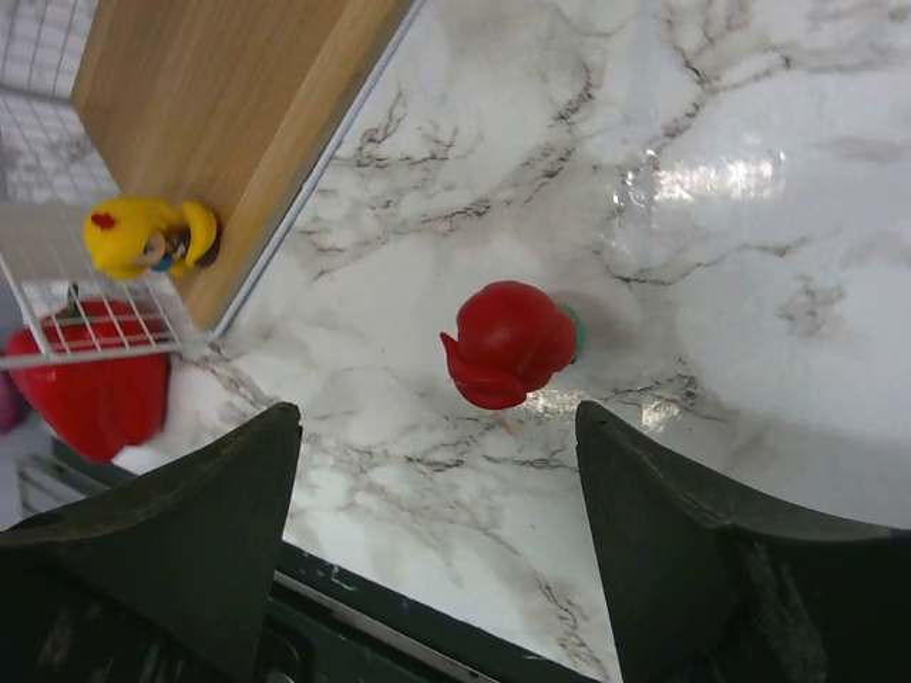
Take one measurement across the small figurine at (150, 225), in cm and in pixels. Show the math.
True size ≈ 3.2 cm
Edges: (149, 198), (154, 269)
Size in pixels = √((154 - 149)² + (269 - 198)²) = 71 px
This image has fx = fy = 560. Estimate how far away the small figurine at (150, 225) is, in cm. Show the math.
Distance = focal length · true size / size in pixels = 560 · 3.2 / 71 = 25.2 cm
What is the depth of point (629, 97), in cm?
17.1
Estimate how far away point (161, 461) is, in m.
0.37
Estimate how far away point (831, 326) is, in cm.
14.9
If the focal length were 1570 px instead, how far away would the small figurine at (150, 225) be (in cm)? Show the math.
Distance = focal length · true size / size in pixels = 1570 · 3.2 / 71 = 70.8 cm
